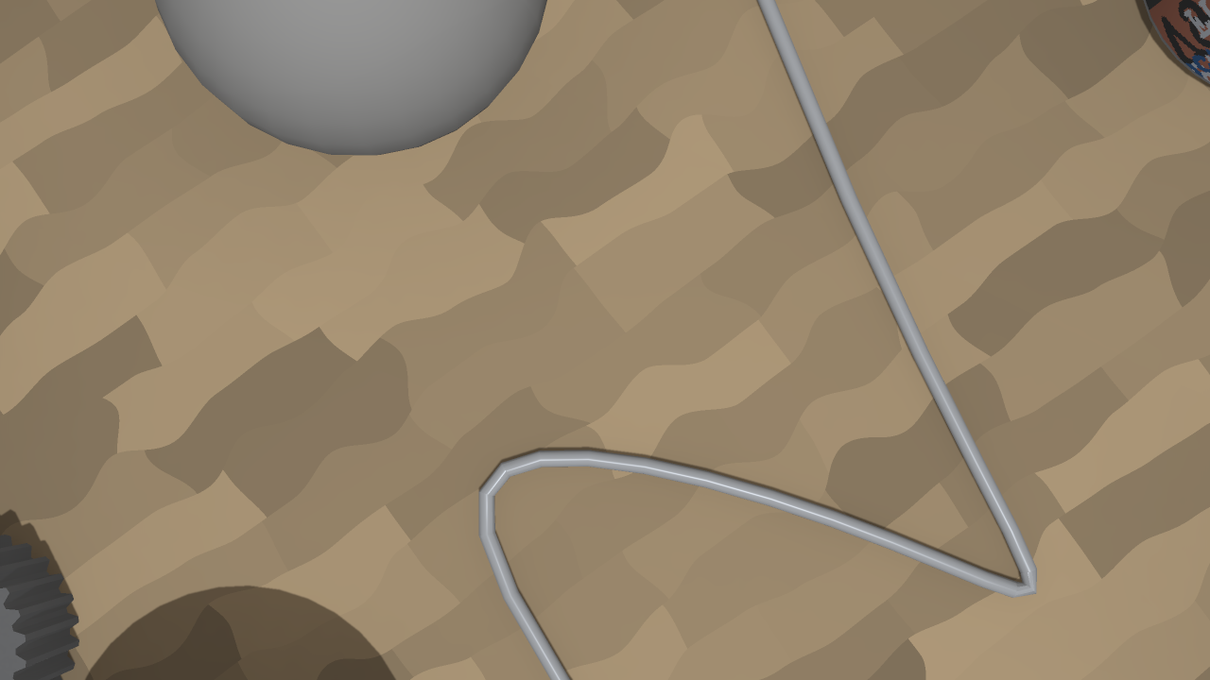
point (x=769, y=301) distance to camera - 24.5 centimetres.
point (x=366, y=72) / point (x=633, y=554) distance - 10.3 centimetres.
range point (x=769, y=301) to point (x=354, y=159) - 8.5 centimetres.
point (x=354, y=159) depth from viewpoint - 24.7 centimetres.
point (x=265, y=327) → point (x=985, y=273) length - 13.9 centimetres.
